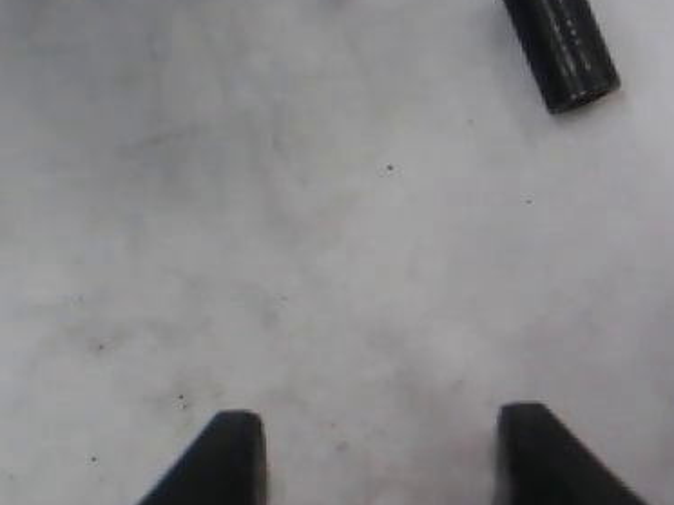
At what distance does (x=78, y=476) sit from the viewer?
231 millimetres

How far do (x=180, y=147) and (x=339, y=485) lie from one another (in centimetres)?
9.4

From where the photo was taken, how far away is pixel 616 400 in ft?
0.687

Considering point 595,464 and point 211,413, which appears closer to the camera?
point 595,464

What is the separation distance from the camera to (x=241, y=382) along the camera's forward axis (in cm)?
22.5

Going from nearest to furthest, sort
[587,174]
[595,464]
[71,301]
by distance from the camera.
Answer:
[595,464] → [587,174] → [71,301]

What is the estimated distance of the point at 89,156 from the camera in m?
0.232

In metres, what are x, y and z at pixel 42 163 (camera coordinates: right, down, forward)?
(-0.076, -0.023, 0.234)

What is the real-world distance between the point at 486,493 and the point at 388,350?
0.041m

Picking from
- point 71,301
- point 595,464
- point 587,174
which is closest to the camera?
point 595,464

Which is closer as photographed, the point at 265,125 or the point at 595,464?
the point at 595,464

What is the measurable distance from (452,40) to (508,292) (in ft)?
0.208

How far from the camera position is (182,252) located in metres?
0.228

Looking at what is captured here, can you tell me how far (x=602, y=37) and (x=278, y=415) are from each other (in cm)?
12.2

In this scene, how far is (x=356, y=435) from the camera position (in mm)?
220

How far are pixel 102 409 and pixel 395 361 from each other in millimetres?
76

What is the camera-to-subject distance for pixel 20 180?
235mm

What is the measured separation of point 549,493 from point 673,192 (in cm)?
13.5

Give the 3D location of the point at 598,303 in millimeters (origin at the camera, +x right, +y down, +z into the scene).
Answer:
(62, 12, 210)

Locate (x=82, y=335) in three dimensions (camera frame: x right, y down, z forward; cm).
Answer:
(-6.5, 2.1, 23.2)

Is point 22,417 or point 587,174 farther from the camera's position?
point 22,417

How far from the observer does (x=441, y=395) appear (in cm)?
21.6

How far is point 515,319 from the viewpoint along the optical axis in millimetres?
214
